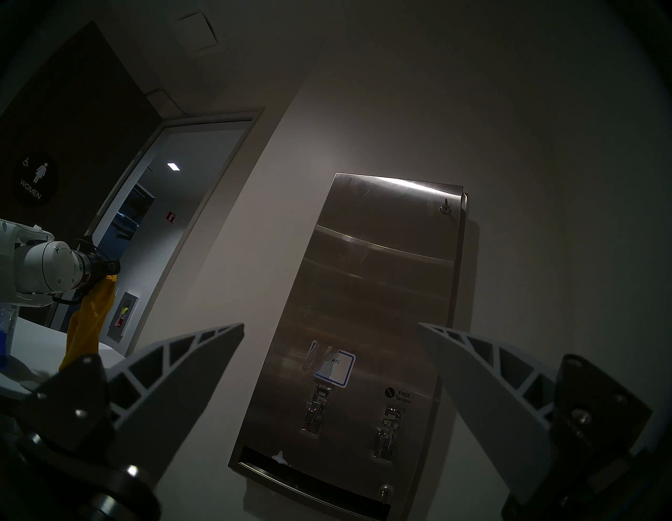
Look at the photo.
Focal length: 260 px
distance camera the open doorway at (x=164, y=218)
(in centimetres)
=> 349.7 cm
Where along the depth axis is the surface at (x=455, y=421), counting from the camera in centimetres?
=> 40.2 cm
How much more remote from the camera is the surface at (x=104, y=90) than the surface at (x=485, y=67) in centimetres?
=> 38.2 cm
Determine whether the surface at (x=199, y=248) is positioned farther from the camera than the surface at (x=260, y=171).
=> yes
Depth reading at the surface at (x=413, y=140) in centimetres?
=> 69.6 cm
